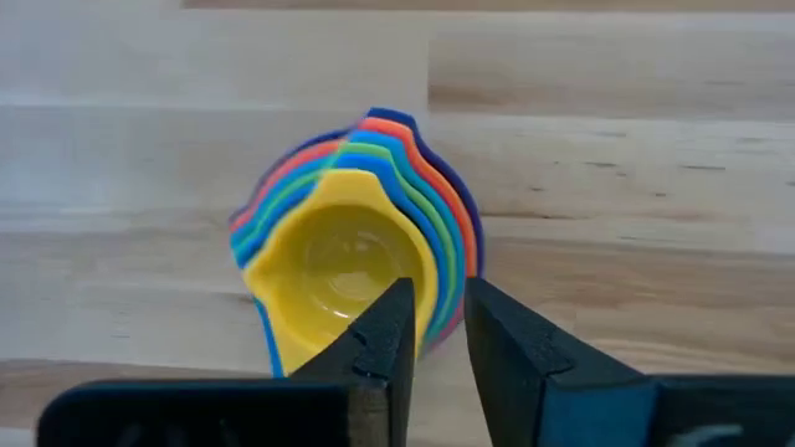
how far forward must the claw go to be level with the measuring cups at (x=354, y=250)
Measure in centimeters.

3

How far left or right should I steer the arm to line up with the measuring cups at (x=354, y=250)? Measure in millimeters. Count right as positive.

-28

